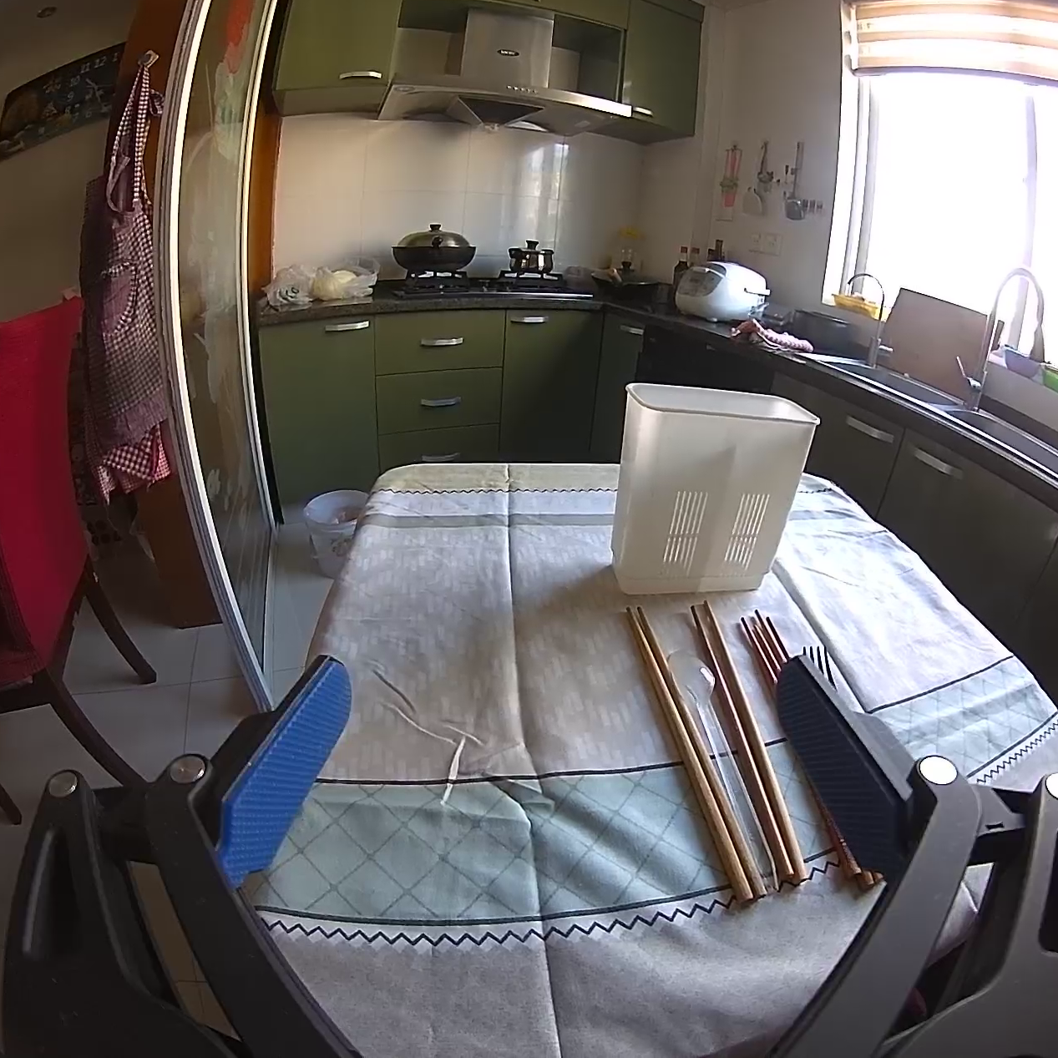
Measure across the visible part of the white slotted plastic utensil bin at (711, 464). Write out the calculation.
Real span ≈ 16.5 cm
Opposite edges: (704, 591), (723, 391)
Span in pixels = sqrt((723 - 704)^2 + (591 - 391)^2) = 201 px
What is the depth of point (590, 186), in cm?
211.2
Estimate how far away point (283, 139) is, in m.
1.45
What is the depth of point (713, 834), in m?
0.23
